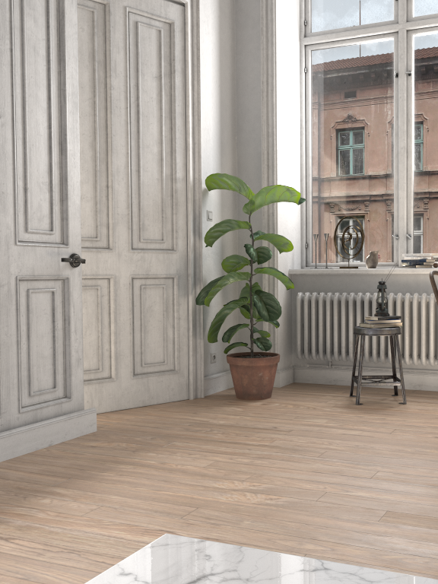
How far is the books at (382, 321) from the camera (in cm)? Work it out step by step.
Edge pixels: (364, 321), (401, 323)
True span ≈ 26.1 cm
Apparent span = √((401 − 364)² + (323 − 321)²) = 37 px
Focal length ≈ 670 px
Distance = focal length × true span / apparent span = 670 × 26.1 / 37 = 472.6 cm
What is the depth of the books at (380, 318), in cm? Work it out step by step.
Edge pixels: (364, 319), (401, 318)
True span ≈ 25.9 cm
Apparent span = √((401 − 364)² + (319 − 318)²) = 37 px
Distance = focal length × true span / apparent span = 670 × 25.9 / 37 = 469.0 cm
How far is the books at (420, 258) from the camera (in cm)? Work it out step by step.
Edge pixels: (407, 257), (432, 257)
True span ≈ 19.2 cm
Apparent span = 432 − 407 = 25 px
Distance = focal length × true span / apparent span = 670 × 19.2 / 25 = 514.6 cm
